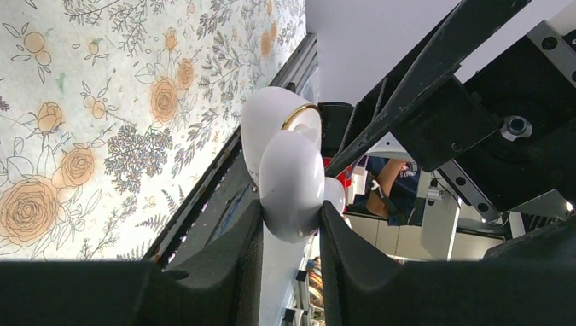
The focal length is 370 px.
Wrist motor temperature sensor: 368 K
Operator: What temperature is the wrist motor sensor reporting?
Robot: 368 K
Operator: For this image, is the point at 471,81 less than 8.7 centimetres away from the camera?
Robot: no
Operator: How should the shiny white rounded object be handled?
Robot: Hold it gently but firmly, since its smooth, curved surface could slip.
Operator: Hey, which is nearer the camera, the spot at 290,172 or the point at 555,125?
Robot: the spot at 290,172
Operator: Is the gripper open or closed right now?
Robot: Closed on an object
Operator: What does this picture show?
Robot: Dark gripper fingers hold a glossy white rounded object beside a surface with a floral pattern, with black robot parts and a cluttered room in the background.
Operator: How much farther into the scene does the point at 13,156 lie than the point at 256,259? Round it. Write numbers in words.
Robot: ten centimetres
